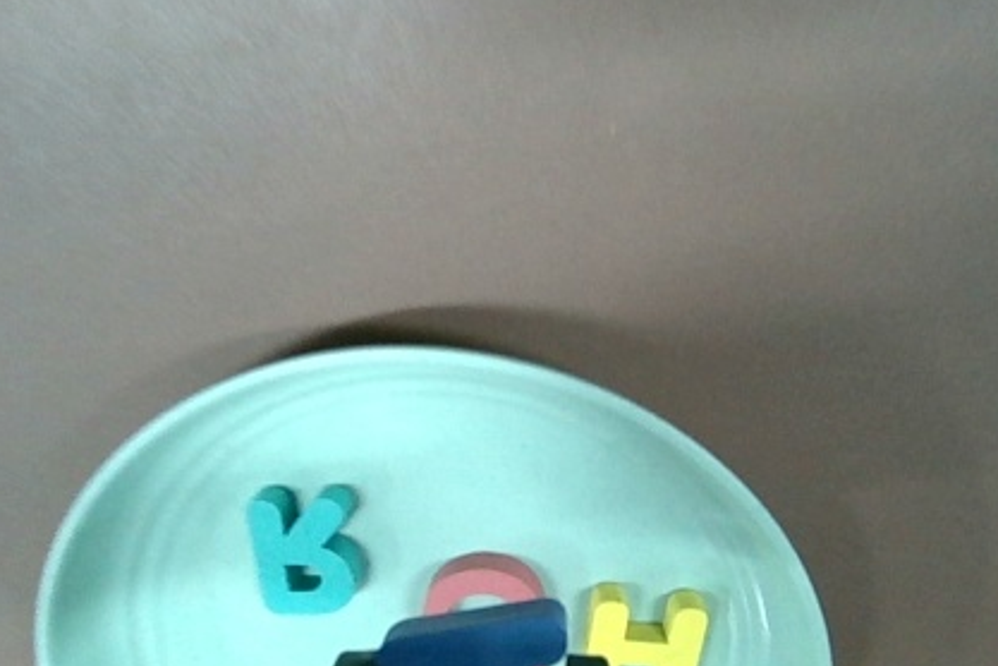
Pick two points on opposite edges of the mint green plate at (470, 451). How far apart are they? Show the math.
Physical size ~ 18.3 cm
Edge pixels: (44, 575), (808, 581)
Size in pixels = sqrt((808 - 44)**2 + (581 - 575)**2) = 764 px
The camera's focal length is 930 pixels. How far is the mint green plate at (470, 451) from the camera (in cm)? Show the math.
Distance from the camera = focal length * physical size / size in pixels = 930 * 18.3 / 764 = 22.3 cm
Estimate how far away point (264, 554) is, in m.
0.236
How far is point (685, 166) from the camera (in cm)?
20.6
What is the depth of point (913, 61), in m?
0.196
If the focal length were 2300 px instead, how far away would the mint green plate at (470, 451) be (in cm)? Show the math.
Distance from the camera = focal length * physical size / size in pixels = 2300 * 18.3 / 764 = 55.1 cm
